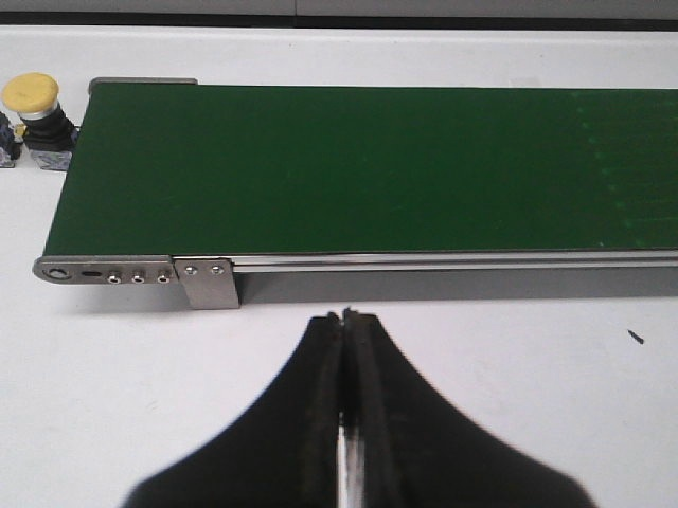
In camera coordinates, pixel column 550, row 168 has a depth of 0.37 metres.
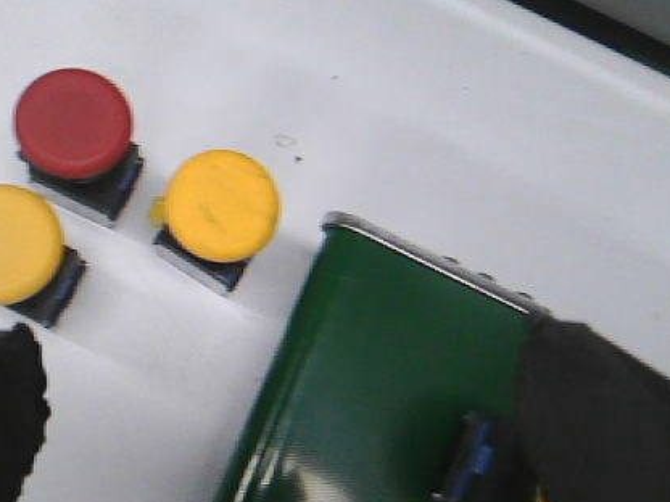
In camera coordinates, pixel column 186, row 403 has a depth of 0.31 metres.
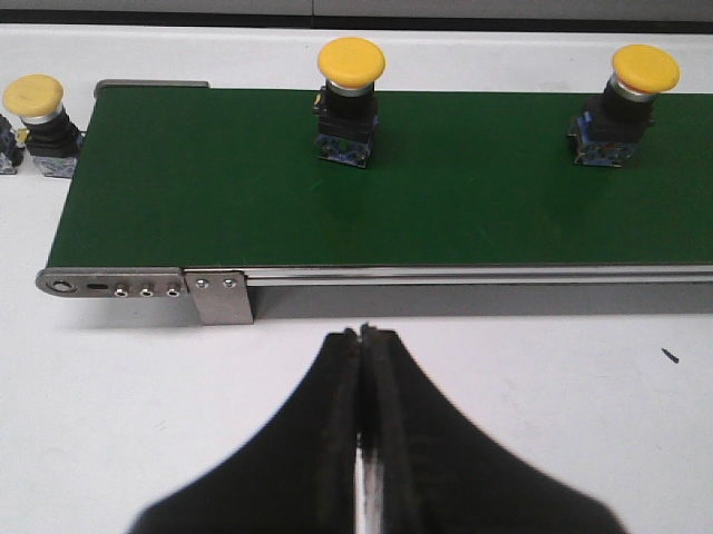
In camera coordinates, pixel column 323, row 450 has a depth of 0.07 metres.
